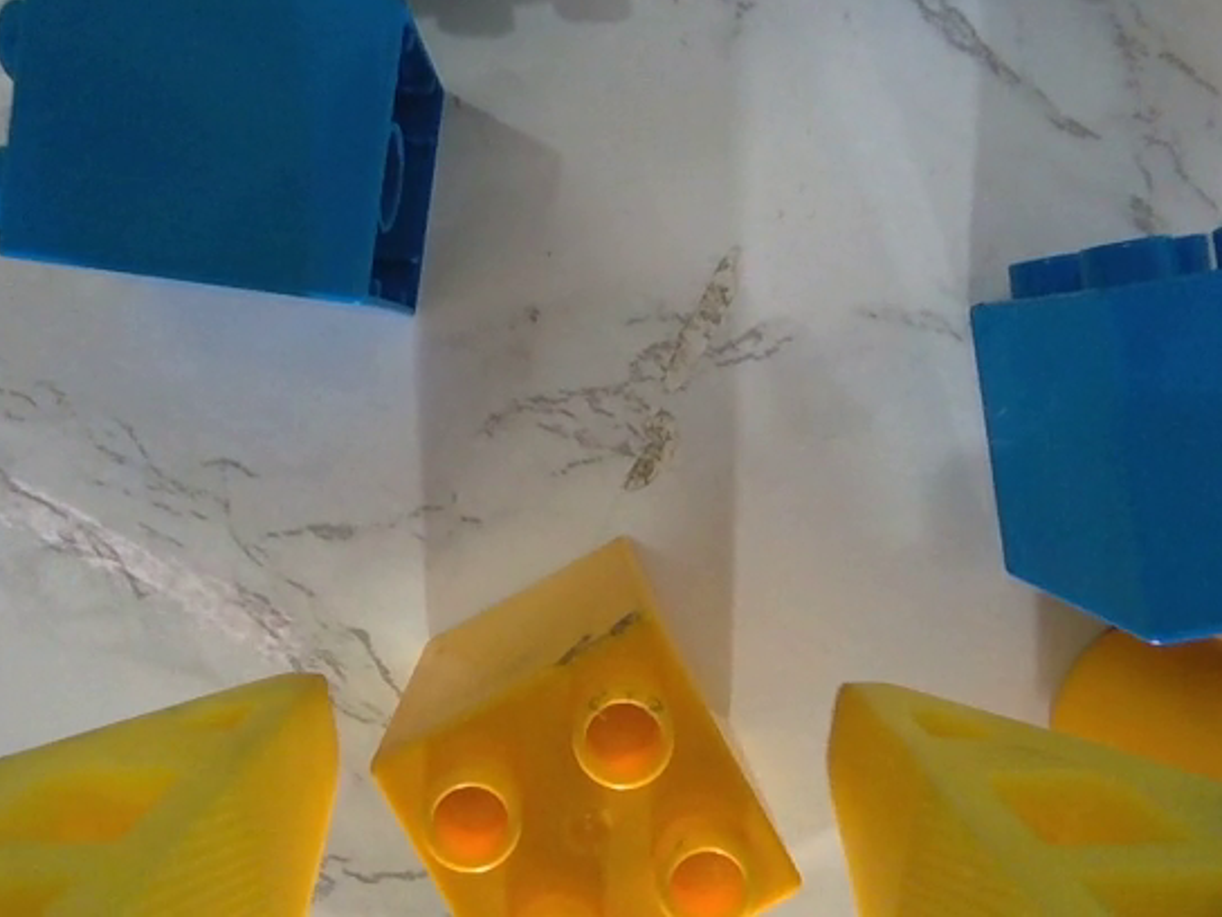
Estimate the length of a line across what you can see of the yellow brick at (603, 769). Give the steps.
True size ≈ 3.1 cm
Edge pixels: (422, 862), (710, 715)
Apparent size = √((710 - 422)² + (862 - 715)²) = 323 px
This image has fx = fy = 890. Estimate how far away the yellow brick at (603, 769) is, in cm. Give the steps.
Depth = focal length × true size / apparent size = 890 × 3.1 / 323 = 8.5 cm
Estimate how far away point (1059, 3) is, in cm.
12.1
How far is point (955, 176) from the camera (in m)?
0.122
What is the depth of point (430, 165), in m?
0.119
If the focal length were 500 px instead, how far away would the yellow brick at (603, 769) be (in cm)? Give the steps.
Depth = focal length × true size / apparent size = 500 × 3.1 / 323 = 4.8 cm
